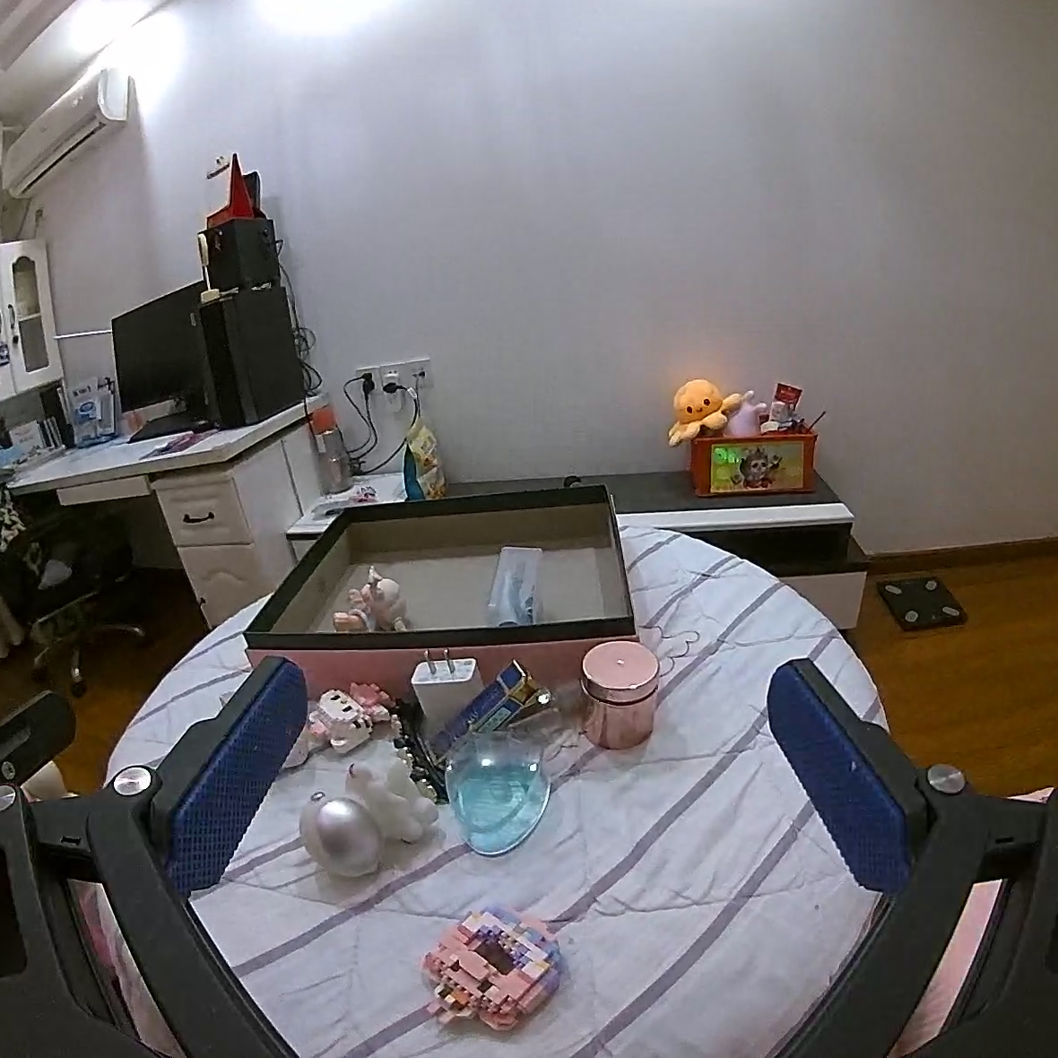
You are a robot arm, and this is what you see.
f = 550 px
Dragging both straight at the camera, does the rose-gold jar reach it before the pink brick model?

no

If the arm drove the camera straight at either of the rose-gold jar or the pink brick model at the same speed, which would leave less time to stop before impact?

the pink brick model

